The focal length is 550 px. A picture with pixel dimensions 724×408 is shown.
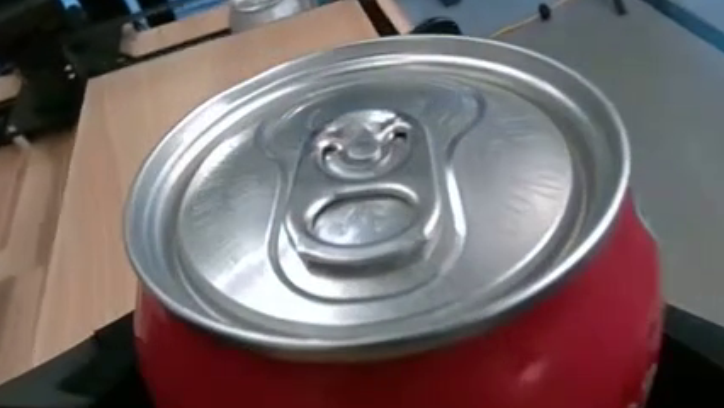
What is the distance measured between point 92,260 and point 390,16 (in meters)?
0.46

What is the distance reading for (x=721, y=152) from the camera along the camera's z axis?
1.52 meters

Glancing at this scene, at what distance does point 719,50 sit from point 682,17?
0.24 meters

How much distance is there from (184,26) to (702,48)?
5.872ft

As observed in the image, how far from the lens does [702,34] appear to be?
1895mm

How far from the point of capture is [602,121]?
7.0 cm

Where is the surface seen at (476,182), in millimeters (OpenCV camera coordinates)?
(14, -3, 67)

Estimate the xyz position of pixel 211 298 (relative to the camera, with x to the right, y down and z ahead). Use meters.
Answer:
(-0.017, 0.011, 0.062)

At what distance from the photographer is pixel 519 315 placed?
0.182 feet

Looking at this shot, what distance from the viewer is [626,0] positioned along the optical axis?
2134 millimetres

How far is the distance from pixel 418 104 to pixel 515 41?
217.7 cm

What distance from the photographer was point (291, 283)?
6.2 cm

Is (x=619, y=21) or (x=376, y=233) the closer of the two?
(x=376, y=233)

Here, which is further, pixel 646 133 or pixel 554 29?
pixel 554 29

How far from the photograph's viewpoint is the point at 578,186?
0.06 meters

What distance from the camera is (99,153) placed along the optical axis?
12.38 inches

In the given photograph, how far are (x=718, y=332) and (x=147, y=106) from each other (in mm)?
329

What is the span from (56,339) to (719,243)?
1481 mm

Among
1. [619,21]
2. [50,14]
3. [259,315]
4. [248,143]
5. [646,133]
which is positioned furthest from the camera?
[619,21]

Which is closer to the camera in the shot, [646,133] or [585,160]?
[585,160]

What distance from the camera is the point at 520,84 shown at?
8.0 centimetres

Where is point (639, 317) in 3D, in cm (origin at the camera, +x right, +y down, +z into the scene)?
(3.2, 1.3, 6.3)

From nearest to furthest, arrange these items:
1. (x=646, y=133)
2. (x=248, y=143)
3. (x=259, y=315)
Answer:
1. (x=259, y=315)
2. (x=248, y=143)
3. (x=646, y=133)
